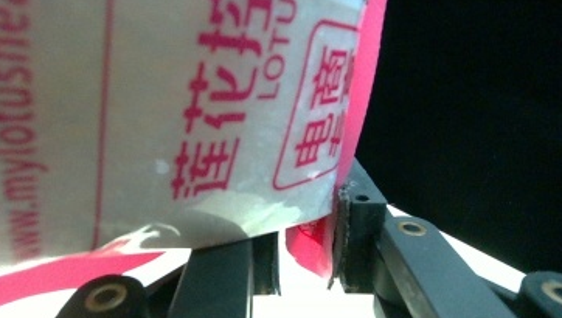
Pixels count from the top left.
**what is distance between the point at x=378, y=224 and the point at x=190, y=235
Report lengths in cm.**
About 4.2 cm

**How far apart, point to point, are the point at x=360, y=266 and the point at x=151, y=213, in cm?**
About 5.0 cm

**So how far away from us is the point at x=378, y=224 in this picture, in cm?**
About 7.8 cm

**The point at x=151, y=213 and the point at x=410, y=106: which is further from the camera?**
The point at x=410, y=106

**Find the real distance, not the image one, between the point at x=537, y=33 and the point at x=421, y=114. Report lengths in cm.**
About 9.6 cm

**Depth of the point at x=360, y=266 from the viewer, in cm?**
About 8.1 cm

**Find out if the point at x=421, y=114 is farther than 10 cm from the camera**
Yes

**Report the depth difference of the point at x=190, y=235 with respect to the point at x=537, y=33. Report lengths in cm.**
About -18.4 cm

